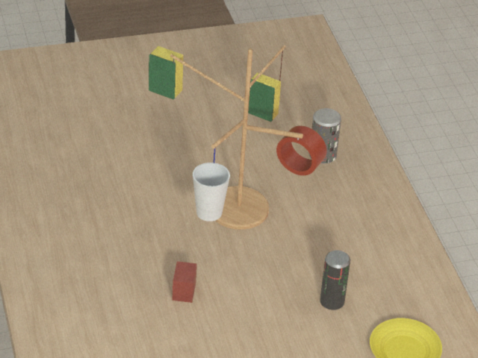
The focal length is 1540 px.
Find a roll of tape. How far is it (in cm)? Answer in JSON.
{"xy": [296, 159], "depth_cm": 335.7}
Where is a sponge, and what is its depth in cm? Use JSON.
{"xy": [264, 98], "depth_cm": 343.7}
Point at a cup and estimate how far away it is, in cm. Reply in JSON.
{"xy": [210, 190], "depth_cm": 319.3}
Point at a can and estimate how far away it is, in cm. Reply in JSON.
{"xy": [328, 131], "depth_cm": 356.0}
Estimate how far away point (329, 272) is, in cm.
320.2
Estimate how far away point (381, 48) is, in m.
5.067
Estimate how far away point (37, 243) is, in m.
3.378
